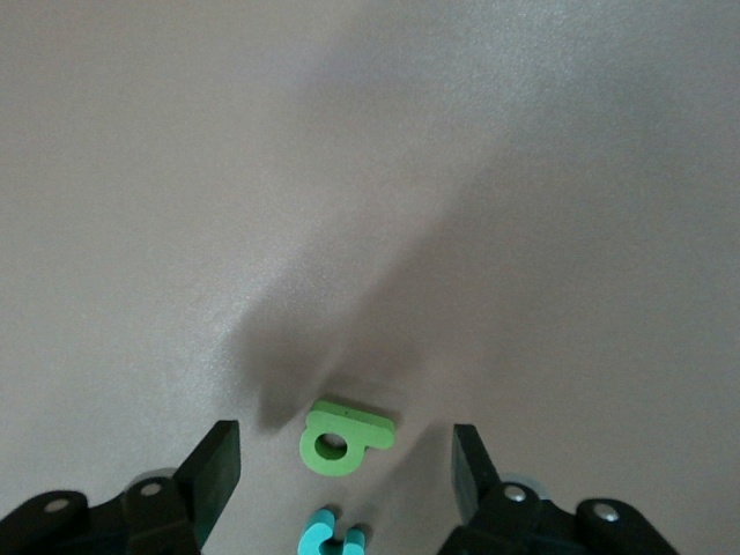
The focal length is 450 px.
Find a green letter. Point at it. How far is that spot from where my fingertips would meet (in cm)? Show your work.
Where the fingertips would meet: pixel (345, 451), depth ≈ 16.4 cm
Green letter: pixel (343, 436), depth ≈ 16.3 cm
Forward = object depth - fingertip depth = 16.3 - 16.4 = -0.1 cm
Right of the fingertips ≈ 0.0 cm
Down from the fingertips ≈ -0.6 cm
Straight-line distance = √(forward² + right² + down²) = √((-0.1)² + 0.0² + (-0.6)²) = 0.6 cm
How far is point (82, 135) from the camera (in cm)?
15.8
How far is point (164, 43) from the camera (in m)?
0.153
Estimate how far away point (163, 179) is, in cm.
15.9
